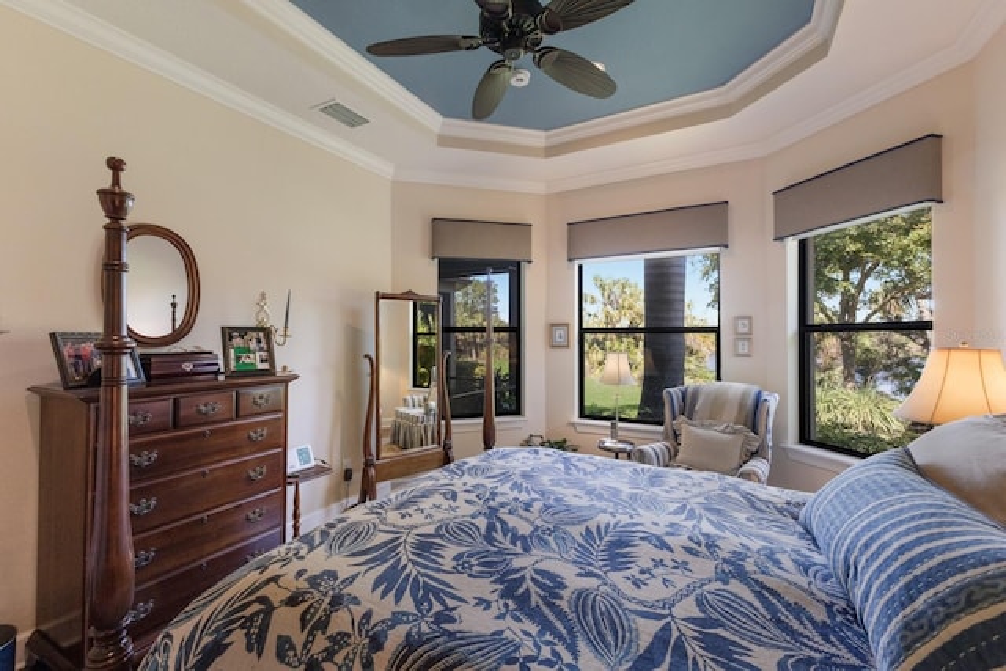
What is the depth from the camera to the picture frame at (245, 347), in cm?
247.1
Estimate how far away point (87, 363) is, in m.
1.844
